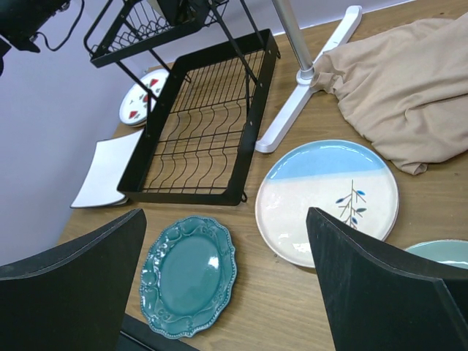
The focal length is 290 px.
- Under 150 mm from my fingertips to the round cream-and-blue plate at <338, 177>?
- Nope.
